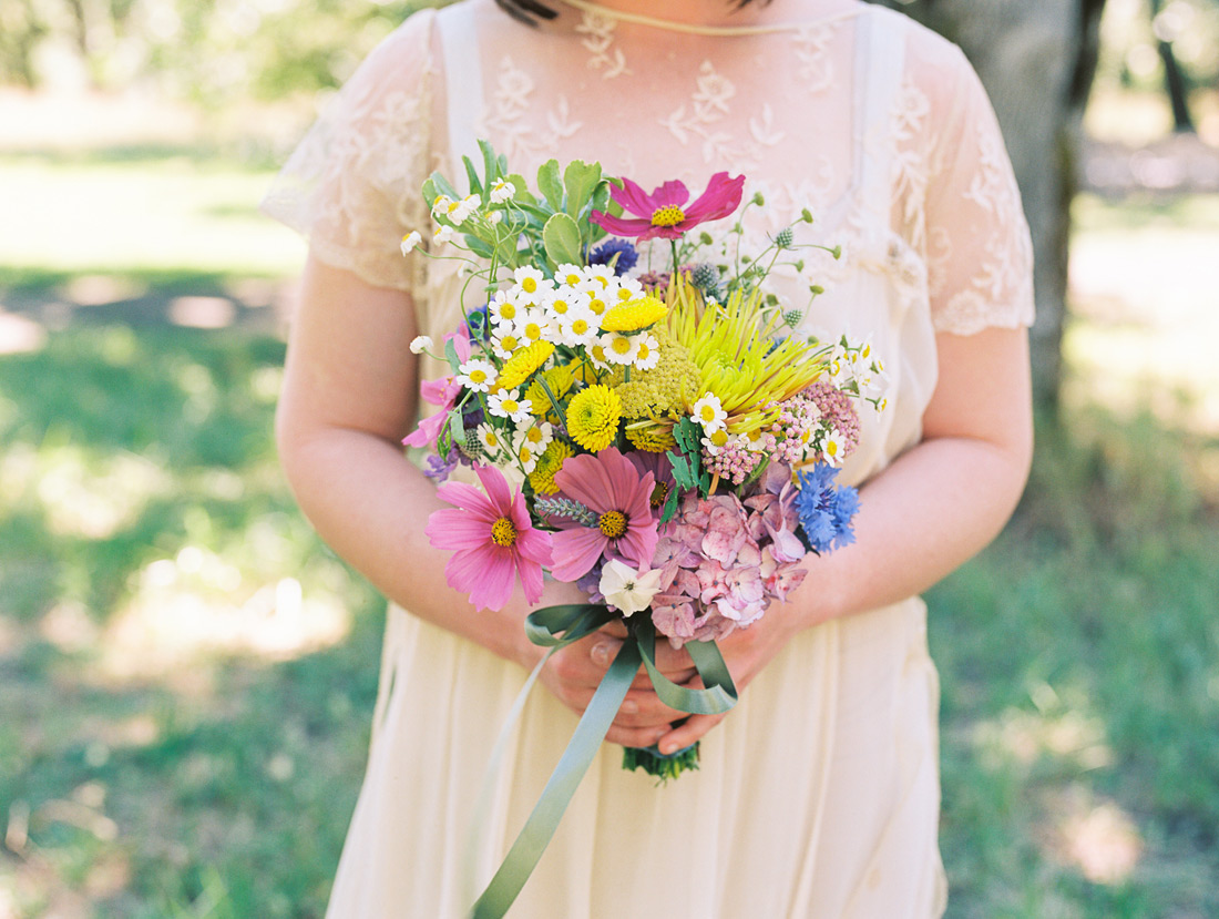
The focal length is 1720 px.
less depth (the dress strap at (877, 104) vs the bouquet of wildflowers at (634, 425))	bouquet of wildflowers
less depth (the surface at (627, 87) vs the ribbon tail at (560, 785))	ribbon tail at (560, 785)
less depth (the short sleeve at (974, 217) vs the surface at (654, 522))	surface at (654, 522)
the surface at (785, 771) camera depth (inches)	45
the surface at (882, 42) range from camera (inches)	44
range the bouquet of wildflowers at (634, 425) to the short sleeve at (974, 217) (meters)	0.36
